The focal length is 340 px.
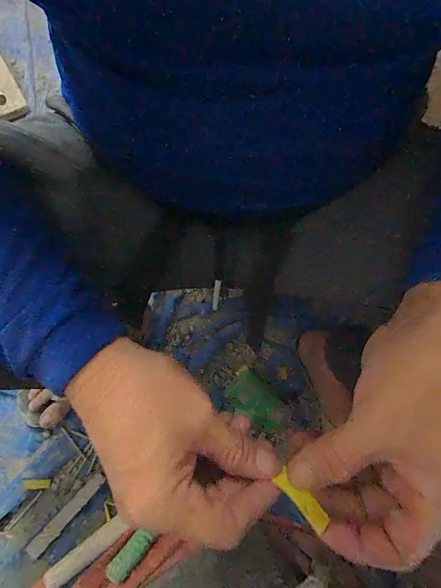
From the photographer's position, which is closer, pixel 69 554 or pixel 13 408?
pixel 69 554

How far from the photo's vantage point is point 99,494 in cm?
55.7

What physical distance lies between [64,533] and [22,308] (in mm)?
465

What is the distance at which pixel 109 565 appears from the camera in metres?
0.492

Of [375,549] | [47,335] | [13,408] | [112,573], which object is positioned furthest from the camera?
[13,408]

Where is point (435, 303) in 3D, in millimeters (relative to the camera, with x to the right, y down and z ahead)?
(121, 5, 192)

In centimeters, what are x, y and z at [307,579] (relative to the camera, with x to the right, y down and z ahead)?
(6.1, 20.2, 24.2)

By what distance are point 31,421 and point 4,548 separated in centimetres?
18.8

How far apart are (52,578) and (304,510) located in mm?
526

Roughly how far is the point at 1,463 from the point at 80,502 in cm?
15.3

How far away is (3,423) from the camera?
1.962 feet

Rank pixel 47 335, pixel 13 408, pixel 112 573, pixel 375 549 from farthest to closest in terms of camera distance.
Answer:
pixel 13 408 > pixel 112 573 > pixel 47 335 > pixel 375 549

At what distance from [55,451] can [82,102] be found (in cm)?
55.1

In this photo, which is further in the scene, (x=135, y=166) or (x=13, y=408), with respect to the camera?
(x=13, y=408)

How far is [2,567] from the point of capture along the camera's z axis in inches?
20.52

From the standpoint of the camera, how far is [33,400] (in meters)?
0.588

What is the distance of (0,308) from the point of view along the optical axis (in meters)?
0.260

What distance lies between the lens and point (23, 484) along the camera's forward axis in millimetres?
559

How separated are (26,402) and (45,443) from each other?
0.255ft

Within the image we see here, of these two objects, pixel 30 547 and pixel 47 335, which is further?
pixel 30 547

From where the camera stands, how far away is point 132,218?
303mm

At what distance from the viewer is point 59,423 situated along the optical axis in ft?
1.945

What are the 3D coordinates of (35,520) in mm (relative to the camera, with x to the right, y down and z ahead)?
(-297, 363, 549)
